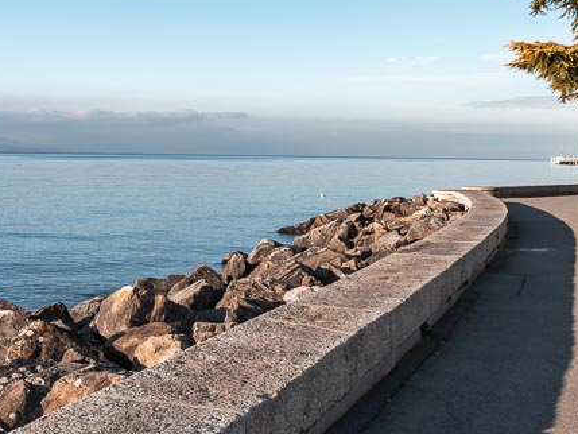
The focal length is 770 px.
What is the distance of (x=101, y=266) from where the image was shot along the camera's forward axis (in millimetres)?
22710

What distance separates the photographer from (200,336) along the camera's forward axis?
6.97 metres

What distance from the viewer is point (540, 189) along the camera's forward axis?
113 feet

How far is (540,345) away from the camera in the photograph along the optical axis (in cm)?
664

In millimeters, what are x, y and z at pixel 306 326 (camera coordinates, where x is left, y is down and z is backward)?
(-94, 666, -4815)

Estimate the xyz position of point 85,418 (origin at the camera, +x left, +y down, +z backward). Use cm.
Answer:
(83, 82, -313)

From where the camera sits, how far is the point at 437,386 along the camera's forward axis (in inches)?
210

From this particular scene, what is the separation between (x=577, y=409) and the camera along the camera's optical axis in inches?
195

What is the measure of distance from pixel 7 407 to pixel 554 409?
3.59 meters

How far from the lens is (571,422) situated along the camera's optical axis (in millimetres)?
4702

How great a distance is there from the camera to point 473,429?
4.53 metres

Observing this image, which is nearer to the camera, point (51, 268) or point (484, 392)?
point (484, 392)

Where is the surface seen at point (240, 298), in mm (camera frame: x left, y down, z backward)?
(580, 933, -8987)

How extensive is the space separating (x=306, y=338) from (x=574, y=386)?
81.9 inches

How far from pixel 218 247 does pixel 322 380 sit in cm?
2395

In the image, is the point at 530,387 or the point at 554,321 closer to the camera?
the point at 530,387

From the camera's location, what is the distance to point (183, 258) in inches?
985

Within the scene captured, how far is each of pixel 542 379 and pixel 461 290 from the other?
3280mm

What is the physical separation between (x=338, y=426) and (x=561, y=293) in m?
5.60

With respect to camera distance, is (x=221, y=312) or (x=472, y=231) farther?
(x=472, y=231)

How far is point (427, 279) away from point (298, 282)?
350 centimetres

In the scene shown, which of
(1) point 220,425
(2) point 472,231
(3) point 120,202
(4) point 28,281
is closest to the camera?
(1) point 220,425

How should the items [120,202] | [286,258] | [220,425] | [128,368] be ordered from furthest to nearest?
[120,202] > [286,258] > [128,368] > [220,425]
